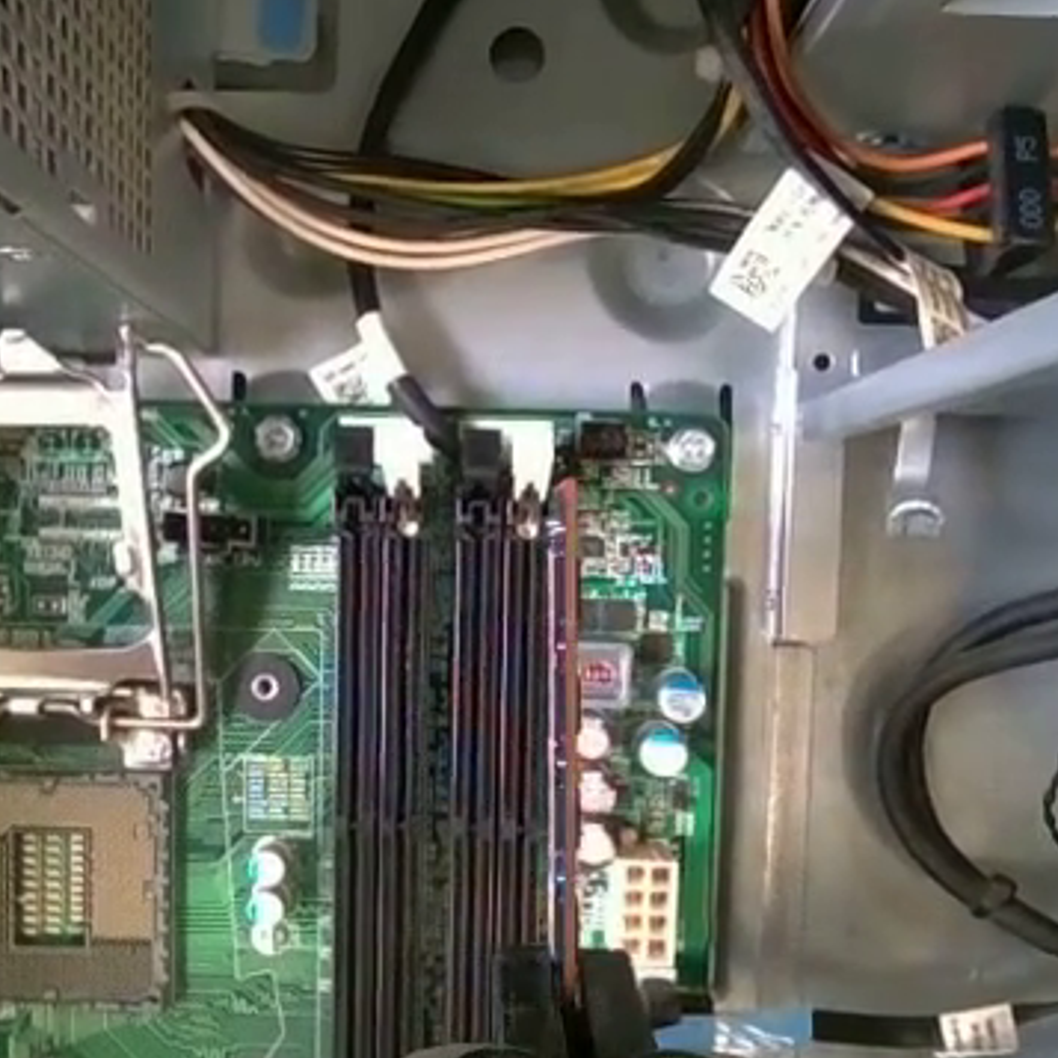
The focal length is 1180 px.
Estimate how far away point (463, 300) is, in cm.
21.3
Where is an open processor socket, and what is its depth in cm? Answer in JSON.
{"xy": [54, 881], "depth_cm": 20.9}
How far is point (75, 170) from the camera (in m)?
0.139
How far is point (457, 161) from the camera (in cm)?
21.1
